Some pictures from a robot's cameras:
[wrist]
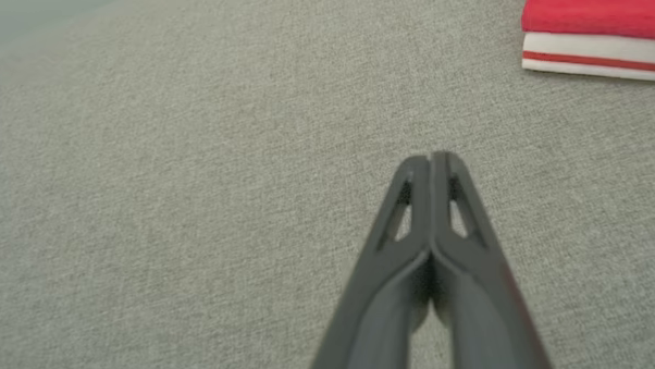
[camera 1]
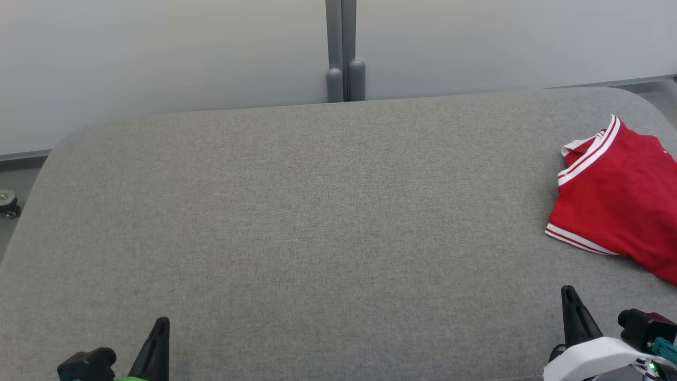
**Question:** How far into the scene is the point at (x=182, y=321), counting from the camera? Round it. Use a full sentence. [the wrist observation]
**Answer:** The point at (x=182, y=321) sits 21 centimetres from the camera.

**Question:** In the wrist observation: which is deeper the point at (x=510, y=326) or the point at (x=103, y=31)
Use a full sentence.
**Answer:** Of the point at (x=510, y=326) and the point at (x=103, y=31), the one farther from the camera is the point at (x=103, y=31).

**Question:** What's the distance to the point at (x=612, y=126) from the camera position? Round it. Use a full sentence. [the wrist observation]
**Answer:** The point at (x=612, y=126) appears at a camera distance of 19 centimetres.

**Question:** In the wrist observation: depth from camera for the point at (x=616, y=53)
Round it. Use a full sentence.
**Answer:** Measured from the camera, the point at (x=616, y=53) is 19 centimetres away.

